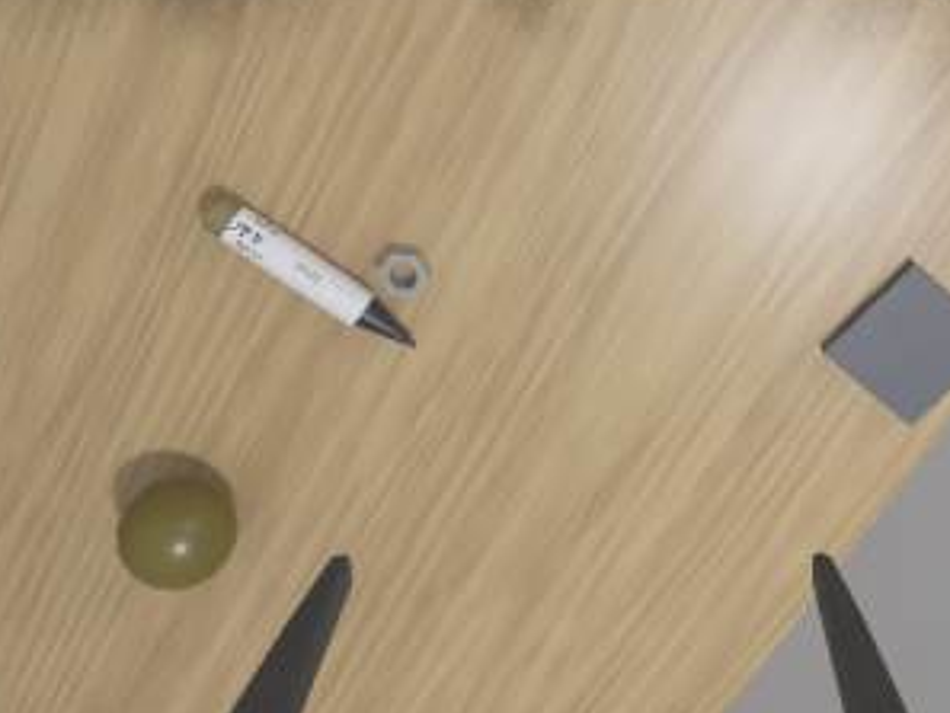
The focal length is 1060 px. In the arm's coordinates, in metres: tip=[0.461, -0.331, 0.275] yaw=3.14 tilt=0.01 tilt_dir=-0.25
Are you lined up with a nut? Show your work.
Nut: at (401, 286)
Spot straight below the gripper: (617, 198)
Offset right in the picture: about -0.079 m
Offset up in the picture: about -0.031 m
Picture right, in the arm's axes = (cos(yaw), sin(yaw)) = (cos(3.14), sin(3.14)) = (-1.000, 0.002)
Picture up, in the arm's axes = (-sin(yaw), cos(yaw)) = (-0.002, -1.000)
Move = offset right * picture right + offset up * picture up = -0.079 * (-1.000, 0.002) + (-0.031) * (-0.002, -1.000) = (0.079, 0.031) m
New position = tip + move = (0.461, -0.331) + (0.079, 0.031) = (0.540, -0.300) m
Distance to move = sqrt(0.079^2 + 0.031^2) = 0.085 m
Lined up (within 0.02 m)? 0.085 >= 0.02, so no
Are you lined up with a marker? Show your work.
Marker: at (299, 266)
Spot straight below the gripper: (617, 198)
Offset right in the picture: about -0.112 m
Offset up in the picture: about -0.020 m
Picture right, in the arm's axes = (cos(yaw), sin(yaw)) = (cos(3.14), sin(3.14)) = (-1.000, 0.002)
Picture up, in the arm's axes = (-sin(yaw), cos(yaw)) = (-0.002, -1.000)
Move = offset right * picture right + offset up * picture up = -0.112 * (-1.000, 0.002) + (-0.020) * (-0.002, -1.000) = (0.112, 0.020) m
New position = tip + move = (0.461, -0.331) + (0.112, 0.020) = (0.573, -0.311) m
Distance to move = sqrt(0.112^2 + 0.020^2) = 0.114 m
Lined up (within 0.02 m)? 0.114 >= 0.02, so no
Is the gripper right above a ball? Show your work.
Ball: at (177, 532)
Spot straight below the gripper: (617, 198)
Offset right in the picture: about -0.160 m
Offset up in the picture: about -0.113 m
Picture right, in the arm's axes = (cos(yaw), sin(yaw)) = (cos(3.14), sin(3.14)) = (-1.000, 0.002)
Picture up, in the arm's axes = (-sin(yaw), cos(yaw)) = (-0.002, -1.000)
Move = offset right * picture right + offset up * picture up = -0.160 * (-1.000, 0.002) + (-0.113) * (-0.002, -1.000) = (0.160, 0.113) m
New position = tip + move = (0.461, -0.331) + (0.160, 0.113) = (0.621, -0.218) m
Distance to move = sqrt(0.160^2 + 0.113^2) = 0.196 m
Lined up (within 0.02 m)? 0.196 >= 0.02, so no
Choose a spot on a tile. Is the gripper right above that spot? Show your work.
Tile: at (910, 343)
Spot straight below the gripper: (617, 198)
Offset right in the picture: about 0.104 m
Offset up in the picture: about -0.054 m
Picture right, in the arm's axes = (cos(yaw), sin(yaw)) = (cos(3.14), sin(3.14)) = (-1.000, 0.002)
Picture up, in the arm's axes = (-sin(yaw), cos(yaw)) = (-0.002, -1.000)
Move = offset right * picture right + offset up * picture up = 0.104 * (-1.000, 0.002) + (-0.054) * (-0.002, -1.000) = (-0.104, 0.054) m
New position = tip + move = (0.461, -0.331) + (-0.104, 0.054) = (0.357, -0.277) m
Distance to move = sqrt((-0.104)^2 + 0.054^2) = 0.117 m
Lined up (within 0.02 m)? 0.117 >= 0.02, so no
